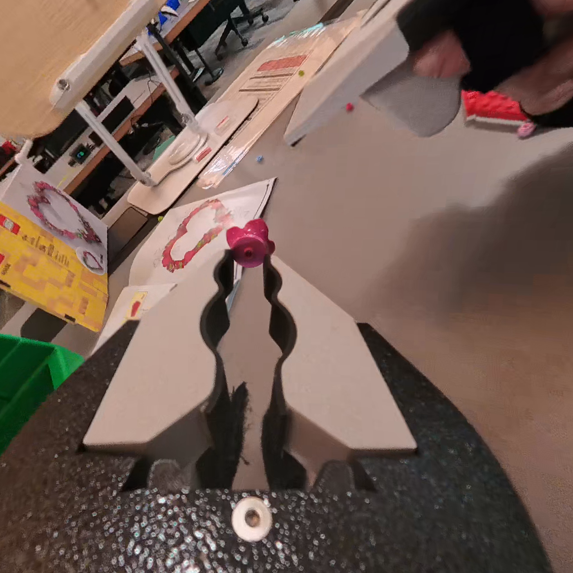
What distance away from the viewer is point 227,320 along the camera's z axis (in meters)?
0.118

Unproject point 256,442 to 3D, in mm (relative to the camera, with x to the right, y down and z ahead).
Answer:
(-19, 93, 193)

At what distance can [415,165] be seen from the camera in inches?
10.08

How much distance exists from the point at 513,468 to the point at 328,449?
116mm

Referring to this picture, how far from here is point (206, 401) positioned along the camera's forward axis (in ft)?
0.230

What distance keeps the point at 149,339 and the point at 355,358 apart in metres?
0.054

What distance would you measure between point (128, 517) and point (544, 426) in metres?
0.160

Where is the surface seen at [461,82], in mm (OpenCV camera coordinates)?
(75, -89, 155)

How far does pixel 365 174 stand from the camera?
0.908 ft

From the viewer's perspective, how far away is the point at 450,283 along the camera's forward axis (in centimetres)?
19.4

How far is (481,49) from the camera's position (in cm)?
13.6

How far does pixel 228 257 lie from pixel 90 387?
0.226ft

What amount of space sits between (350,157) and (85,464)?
0.296 meters

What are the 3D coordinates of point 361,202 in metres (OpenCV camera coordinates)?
(0.055, -0.064, 0.262)

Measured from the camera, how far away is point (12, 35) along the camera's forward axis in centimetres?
31.2

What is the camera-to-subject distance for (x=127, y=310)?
1.104 feet

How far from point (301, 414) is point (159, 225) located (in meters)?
0.392

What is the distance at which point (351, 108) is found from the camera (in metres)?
0.340
